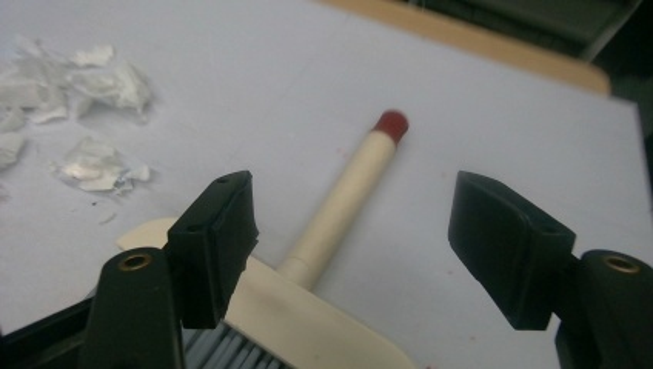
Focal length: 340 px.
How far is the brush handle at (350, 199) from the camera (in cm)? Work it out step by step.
Physical size: about 2.4 cm
Endpoints: (331, 187), (362, 207)
Apparent size = sqrt((362 - 331)^2 + (207 - 187)^2) = 37 px
Depth = focal length * physical size / apparent size = 340 * 2.4 / 37 = 22.1 cm
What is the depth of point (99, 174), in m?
0.200
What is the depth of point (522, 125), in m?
0.279
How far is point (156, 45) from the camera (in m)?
0.283
